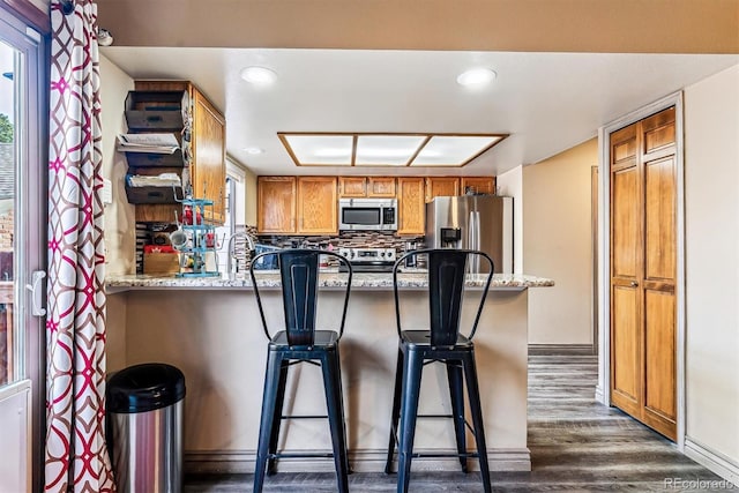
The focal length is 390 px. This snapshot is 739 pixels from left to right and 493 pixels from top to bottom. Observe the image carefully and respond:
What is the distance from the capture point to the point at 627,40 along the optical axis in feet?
6.05

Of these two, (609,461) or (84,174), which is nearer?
(84,174)

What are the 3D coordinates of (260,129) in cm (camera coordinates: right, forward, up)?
(-81, 290, 87)

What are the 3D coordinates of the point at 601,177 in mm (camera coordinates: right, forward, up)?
(1717, 2895, 514)

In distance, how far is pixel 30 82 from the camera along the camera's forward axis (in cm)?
148

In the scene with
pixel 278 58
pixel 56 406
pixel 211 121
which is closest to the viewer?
pixel 56 406

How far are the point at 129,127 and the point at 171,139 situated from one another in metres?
0.26

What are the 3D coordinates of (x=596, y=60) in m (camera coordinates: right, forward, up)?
(1.10, 1.88, 0.90)

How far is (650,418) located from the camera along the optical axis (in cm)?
245

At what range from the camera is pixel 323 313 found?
201 cm

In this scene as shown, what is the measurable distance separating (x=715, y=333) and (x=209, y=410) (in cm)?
265

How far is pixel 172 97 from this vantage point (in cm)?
211

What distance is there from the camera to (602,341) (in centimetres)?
287

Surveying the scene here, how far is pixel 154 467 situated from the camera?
1.65 meters

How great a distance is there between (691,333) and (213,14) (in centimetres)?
298

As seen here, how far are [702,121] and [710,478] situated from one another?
185cm

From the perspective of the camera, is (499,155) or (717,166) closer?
(717,166)

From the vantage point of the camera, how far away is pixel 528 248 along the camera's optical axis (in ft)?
13.7

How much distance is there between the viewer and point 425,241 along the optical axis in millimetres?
4734

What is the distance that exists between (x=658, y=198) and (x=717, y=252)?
50cm

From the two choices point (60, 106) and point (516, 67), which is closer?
point (60, 106)

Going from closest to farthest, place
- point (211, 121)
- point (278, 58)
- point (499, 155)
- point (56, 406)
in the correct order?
point (56, 406), point (278, 58), point (211, 121), point (499, 155)

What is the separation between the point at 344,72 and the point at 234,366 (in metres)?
1.61
